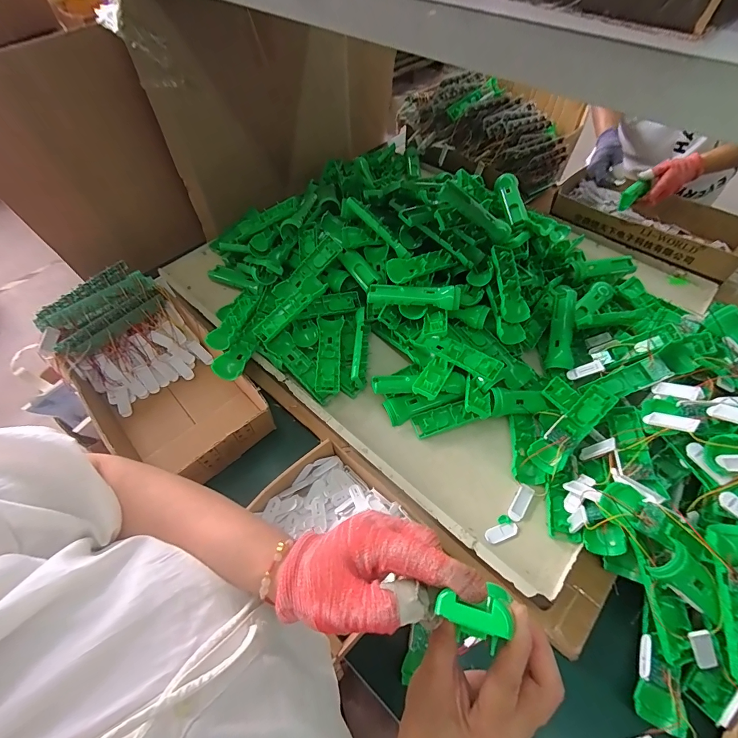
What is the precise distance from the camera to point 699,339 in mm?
542

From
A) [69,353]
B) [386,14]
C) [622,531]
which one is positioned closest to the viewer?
[386,14]

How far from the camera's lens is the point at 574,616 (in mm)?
473

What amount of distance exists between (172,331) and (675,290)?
1.005 meters

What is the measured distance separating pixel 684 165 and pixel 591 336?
385 millimetres

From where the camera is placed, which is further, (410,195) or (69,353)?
(410,195)

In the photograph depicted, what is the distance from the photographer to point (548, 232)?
70.1 centimetres

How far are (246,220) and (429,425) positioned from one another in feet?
1.801

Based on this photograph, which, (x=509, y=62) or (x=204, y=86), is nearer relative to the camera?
(x=509, y=62)

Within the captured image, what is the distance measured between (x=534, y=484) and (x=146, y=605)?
50.9 centimetres

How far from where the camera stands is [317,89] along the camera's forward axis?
2.332ft

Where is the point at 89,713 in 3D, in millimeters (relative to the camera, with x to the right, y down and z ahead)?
(-121, 149, 156)

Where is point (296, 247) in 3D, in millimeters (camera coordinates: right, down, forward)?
(-142, -238, 703)

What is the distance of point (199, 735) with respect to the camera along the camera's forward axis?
0.574ft

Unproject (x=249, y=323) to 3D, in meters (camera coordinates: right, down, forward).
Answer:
(-0.219, -0.084, 0.656)

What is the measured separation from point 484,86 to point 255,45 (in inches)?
22.06

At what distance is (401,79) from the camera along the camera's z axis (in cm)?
194.8

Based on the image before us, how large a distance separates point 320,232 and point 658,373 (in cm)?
62.7

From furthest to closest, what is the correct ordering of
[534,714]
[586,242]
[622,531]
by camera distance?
[586,242] → [622,531] → [534,714]

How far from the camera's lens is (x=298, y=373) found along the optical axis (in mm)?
623

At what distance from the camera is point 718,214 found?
2.568 feet

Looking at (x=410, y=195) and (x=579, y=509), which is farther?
(x=410, y=195)

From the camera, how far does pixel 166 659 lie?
19.0 centimetres
